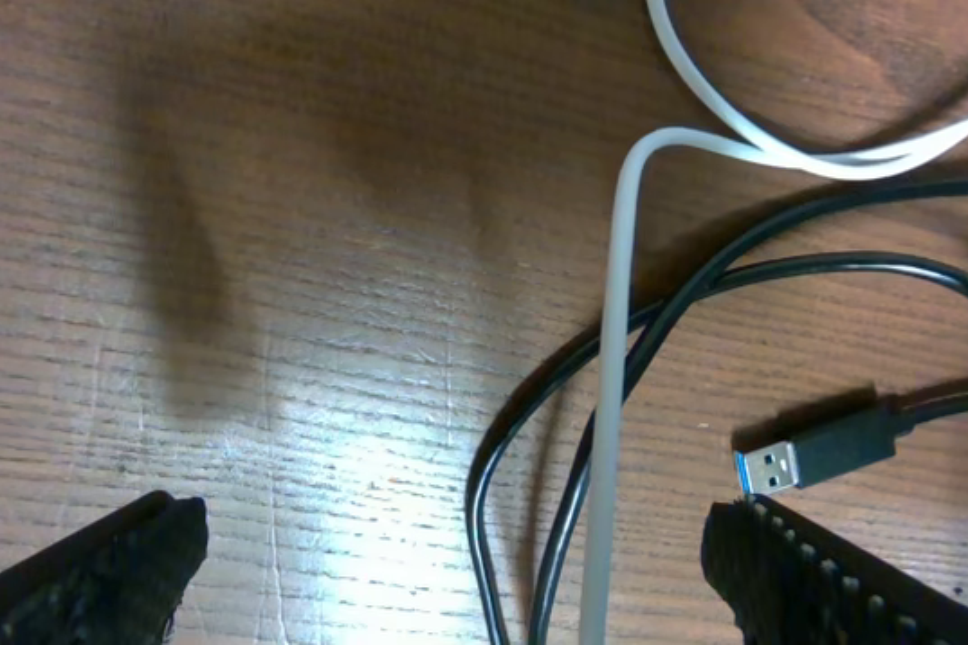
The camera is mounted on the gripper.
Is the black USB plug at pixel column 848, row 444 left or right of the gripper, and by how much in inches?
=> 3.8 inches to the right
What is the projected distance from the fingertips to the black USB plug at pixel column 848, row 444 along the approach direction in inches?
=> 1.7 inches
